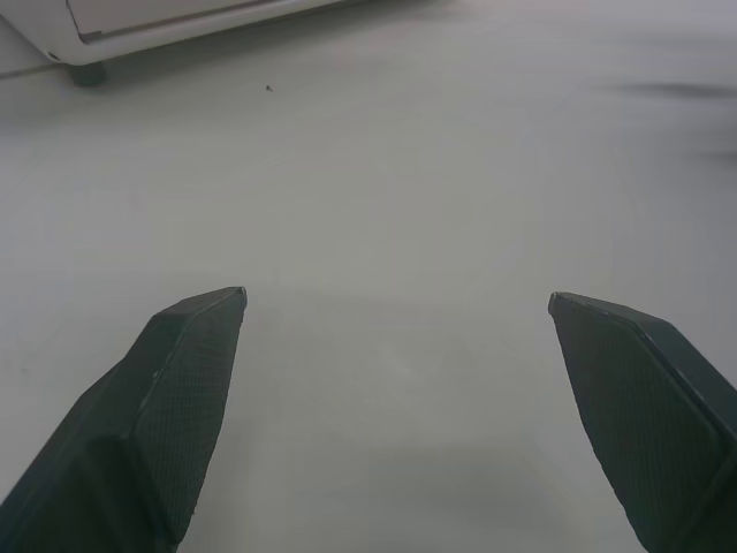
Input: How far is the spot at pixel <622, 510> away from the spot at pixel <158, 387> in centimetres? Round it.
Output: 8 centimetres.
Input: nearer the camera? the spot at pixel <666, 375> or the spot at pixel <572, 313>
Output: The spot at pixel <666, 375>.
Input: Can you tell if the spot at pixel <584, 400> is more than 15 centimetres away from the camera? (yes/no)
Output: No.
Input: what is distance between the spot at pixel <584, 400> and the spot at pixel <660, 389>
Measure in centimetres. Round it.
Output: 2 centimetres.
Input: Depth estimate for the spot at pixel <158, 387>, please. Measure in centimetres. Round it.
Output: 6 centimetres.
